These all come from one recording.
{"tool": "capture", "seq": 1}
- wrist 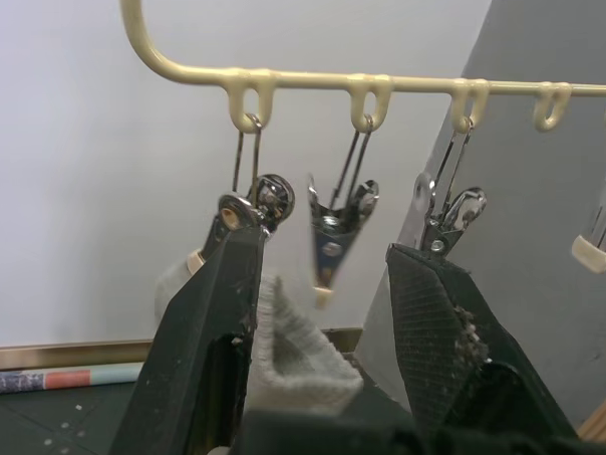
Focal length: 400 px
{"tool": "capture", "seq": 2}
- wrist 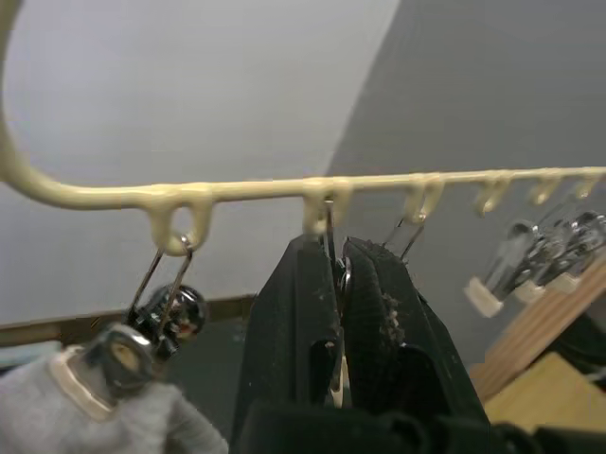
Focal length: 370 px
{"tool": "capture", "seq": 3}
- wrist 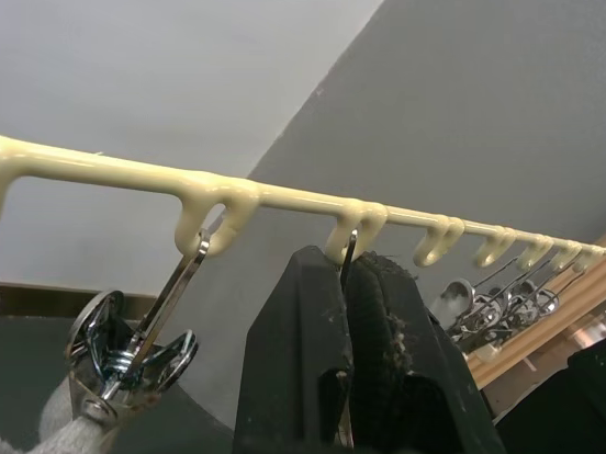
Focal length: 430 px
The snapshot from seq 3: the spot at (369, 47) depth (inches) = 32
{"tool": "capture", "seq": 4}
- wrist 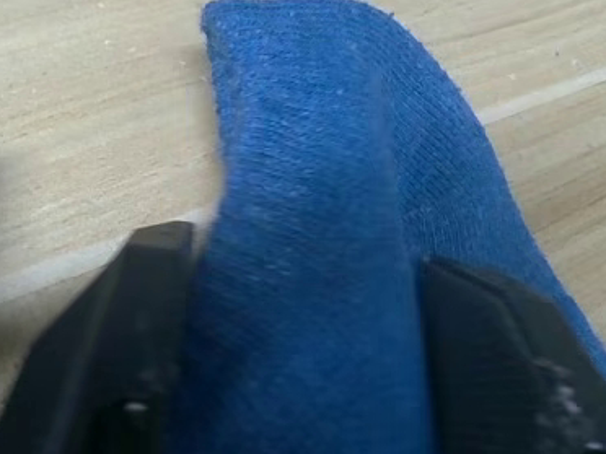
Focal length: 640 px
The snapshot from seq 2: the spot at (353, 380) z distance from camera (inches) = 3
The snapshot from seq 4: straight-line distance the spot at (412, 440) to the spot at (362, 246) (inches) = 1
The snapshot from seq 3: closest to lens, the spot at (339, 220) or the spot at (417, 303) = spot at (417, 303)
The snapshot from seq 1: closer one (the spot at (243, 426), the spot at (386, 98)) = spot at (243, 426)
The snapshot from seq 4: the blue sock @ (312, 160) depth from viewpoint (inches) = 4
